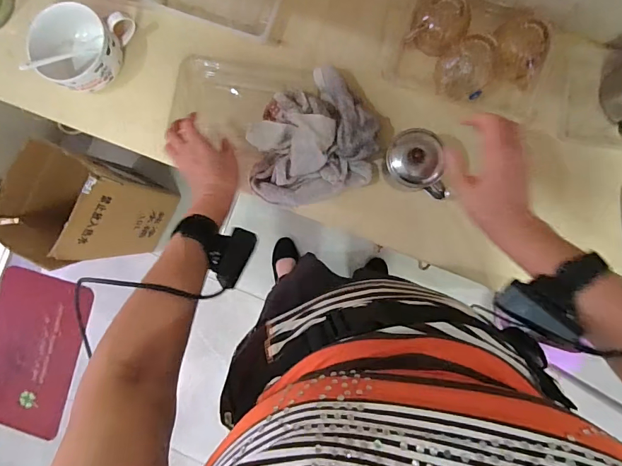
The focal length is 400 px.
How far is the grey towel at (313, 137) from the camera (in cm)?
60.0
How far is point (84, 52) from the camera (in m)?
0.61
